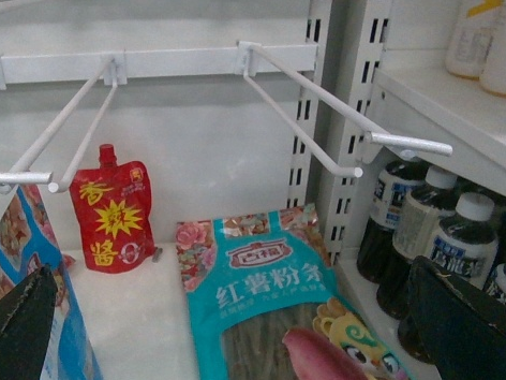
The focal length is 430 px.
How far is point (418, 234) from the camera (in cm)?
49.1
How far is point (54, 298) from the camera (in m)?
0.10
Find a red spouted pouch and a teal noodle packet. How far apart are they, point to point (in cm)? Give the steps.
Red spouted pouch: pixel (110, 194), depth: about 52.4 cm
Teal noodle packet: pixel (292, 365), depth: about 39.0 cm
Difference across the image: about 24.2 cm
Depth difference = 52.4 - 39.0 = 13.4 cm
Total distance = sqrt(difference across the image^2 + depth difference^2) = sqrt(24.2^2 + 13.4^2) = 27.7 cm
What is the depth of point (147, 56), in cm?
45.9
